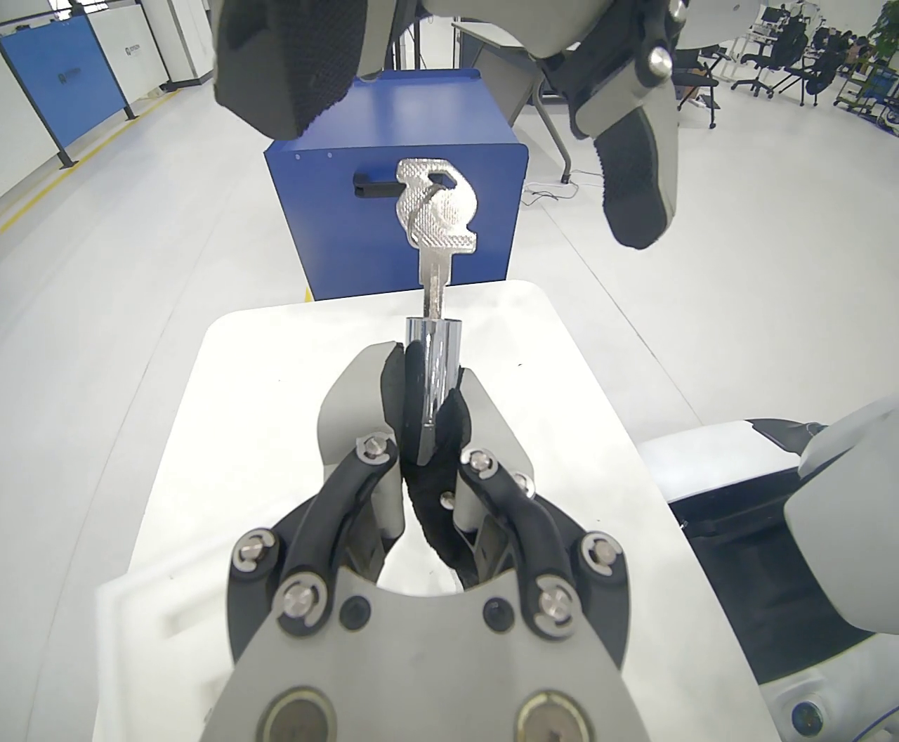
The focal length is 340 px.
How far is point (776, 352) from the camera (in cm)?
137.6
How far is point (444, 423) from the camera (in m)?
0.108
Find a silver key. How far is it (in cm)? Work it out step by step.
Pixel: (435, 215)
Edges: (436, 159), (436, 318)
Apparent size = 318 - 159 = 159 px
Real size ≈ 5.2 cm
Distance from the camera = focal length × real size / apparent size = 340 × 5.2 / 159 = 11.1 cm
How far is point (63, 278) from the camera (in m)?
1.705
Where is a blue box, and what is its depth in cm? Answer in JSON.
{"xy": [351, 243], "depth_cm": 61.1}
